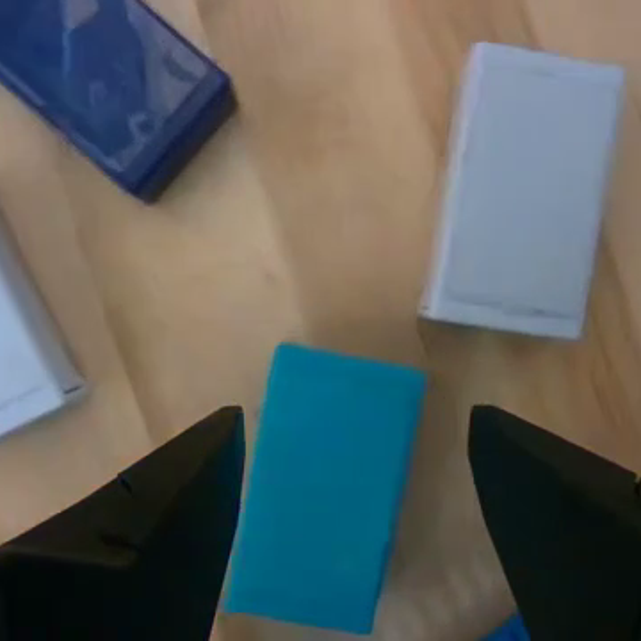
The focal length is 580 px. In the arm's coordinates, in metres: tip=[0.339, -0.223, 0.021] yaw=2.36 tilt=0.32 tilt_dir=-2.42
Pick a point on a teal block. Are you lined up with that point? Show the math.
Teal block: at (340, 417)
Where the gripper would land: (352, 411)
Offset right in the image ≈ -0.003 m
Offset up in the image ≈ -0.001 m
Image right, in the arm's axes = (cos(yaw), sin(yaw)) = (cos(2.36), sin(2.36)) = (-0.710, 0.704)
Image up, in the arm's axes = (-sin(yaw), cos(yaw)) = (-0.704, -0.710)
Move = offset right * image right + offset up * image up = -0.003 * (-0.710, 0.704) + (-0.001) * (-0.704, -0.710) = (0.003, -0.001) m
Target = tip + move = (0.339, -0.223) + (0.003, -0.001) = (0.342, -0.224) m
Distance to move = sqrt(0.003^2 + (-0.001)^2) = 0.003 m
Lined up (within 0.02 m)? 0.003 < 0.02, so yes
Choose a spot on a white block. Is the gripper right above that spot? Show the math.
White block: at (542, 98)
Where the gripper would land: (352, 411)
Offset right in the image ≈ 0.041 m
Offset up in the image ≈ 0.069 m
Image right, in the arm's axes = (cos(yaw), sin(yaw)) = (cos(2.36), sin(2.36)) = (-0.710, 0.704)
Image up, in the arm's axes = (-sin(yaw), cos(yaw)) = (-0.704, -0.710)
Move = offset right * image right + offset up * image up = 0.041 * (-0.710, 0.704) + 0.069 * (-0.704, -0.710) = (-0.078, -0.020) m
Target = tip + move = (0.339, -0.223) + (-0.078, -0.020) = (0.261, -0.243) m
Distance to move = sqrt((-0.078)^2 + (-0.020)^2) = 0.081 m
Lined up (within 0.02 m)? 0.081 >= 0.02, so no
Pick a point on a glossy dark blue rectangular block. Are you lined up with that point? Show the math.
Glossy dark blue rectangular block: at (91, 56)
Where the gripper would land: (352, 411)
Offset right in the image ≈ -0.057 m
Offset up in the image ≈ 0.077 m
Image right, in the arm's axes = (cos(yaw), sin(yaw)) = (cos(2.36), sin(2.36)) = (-0.710, 0.704)
Image up, in the arm's axes = (-sin(yaw), cos(yaw)) = (-0.704, -0.710)
Move = offset right * image right + offset up * image up = -0.057 * (-0.710, 0.704) + 0.077 * (-0.704, -0.710) = (-0.014, -0.095) m
Target = tip + move = (0.339, -0.223) + (-0.014, -0.095) = (0.325, -0.318) m
Distance to move = sqrt((-0.014)^2 + (-0.095)^2) = 0.096 m
Lined up (within 0.02 m)? 0.096 >= 0.02, so no
